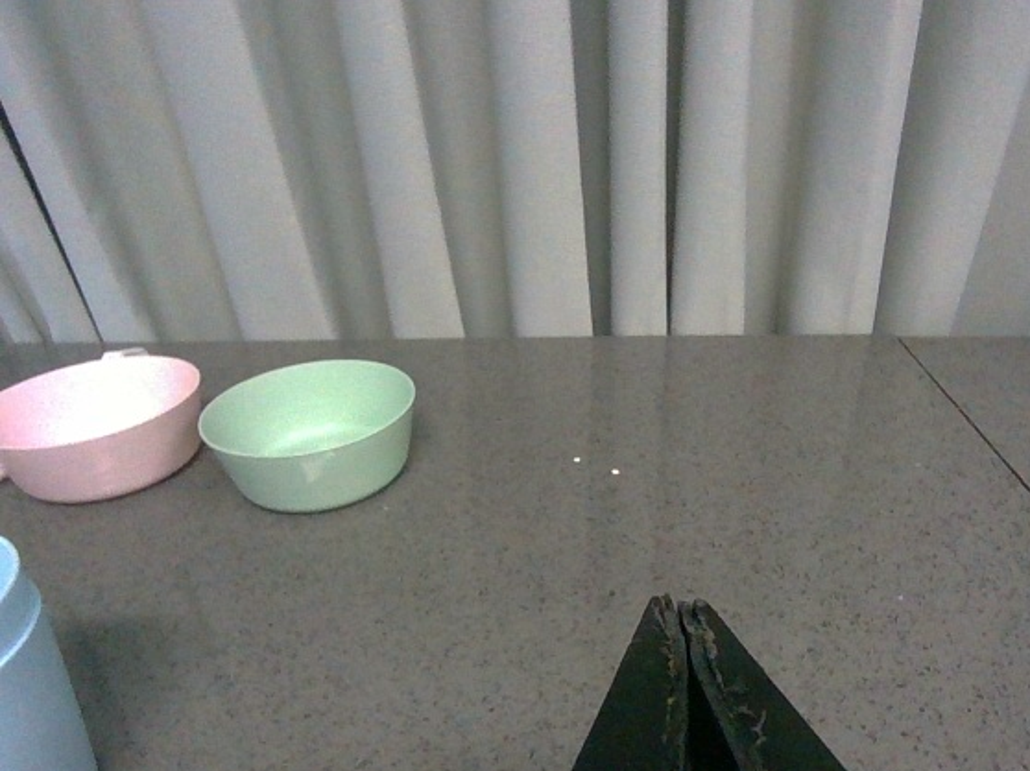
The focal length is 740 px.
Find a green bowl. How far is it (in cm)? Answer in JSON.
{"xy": [309, 436], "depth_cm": 46.8}
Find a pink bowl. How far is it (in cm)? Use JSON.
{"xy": [56, 449], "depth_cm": 38.0}
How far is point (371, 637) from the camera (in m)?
0.32
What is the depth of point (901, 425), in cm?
48.4
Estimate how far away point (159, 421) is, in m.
0.41
